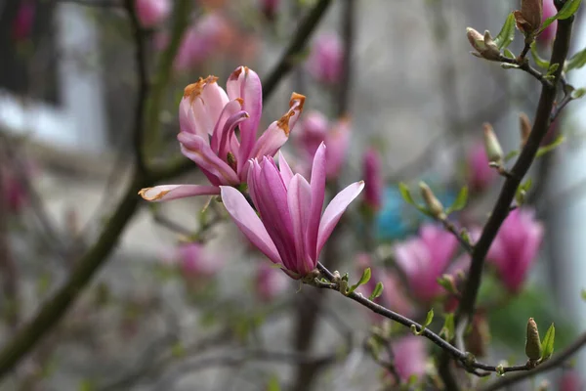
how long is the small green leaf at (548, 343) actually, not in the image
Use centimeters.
2.1 cm.
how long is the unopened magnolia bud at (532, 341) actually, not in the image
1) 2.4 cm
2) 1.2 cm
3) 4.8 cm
1
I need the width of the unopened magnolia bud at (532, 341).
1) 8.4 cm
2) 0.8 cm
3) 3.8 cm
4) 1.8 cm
2
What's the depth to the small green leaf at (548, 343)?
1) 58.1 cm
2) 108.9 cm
1
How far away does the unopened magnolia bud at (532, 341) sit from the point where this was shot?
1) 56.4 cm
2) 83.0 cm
1
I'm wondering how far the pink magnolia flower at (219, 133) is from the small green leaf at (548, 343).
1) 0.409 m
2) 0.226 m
2
